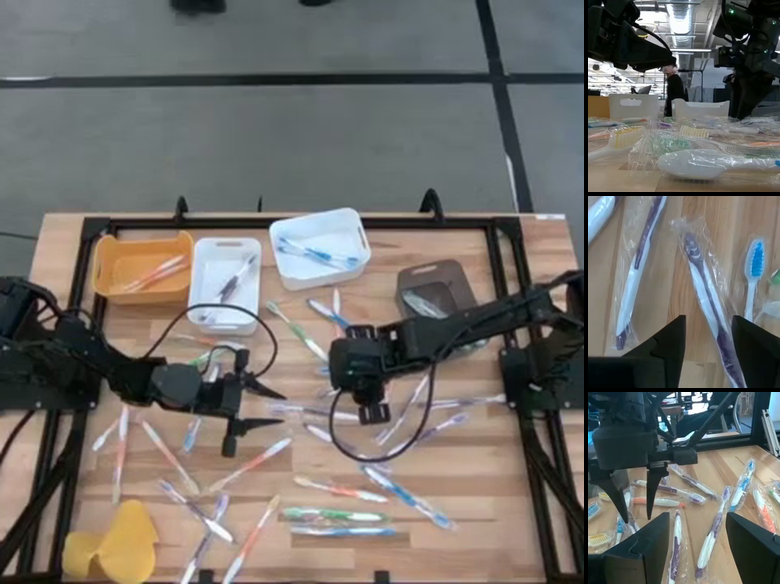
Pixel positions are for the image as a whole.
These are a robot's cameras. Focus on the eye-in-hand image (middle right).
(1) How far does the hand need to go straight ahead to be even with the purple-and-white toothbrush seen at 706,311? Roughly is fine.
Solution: 3cm
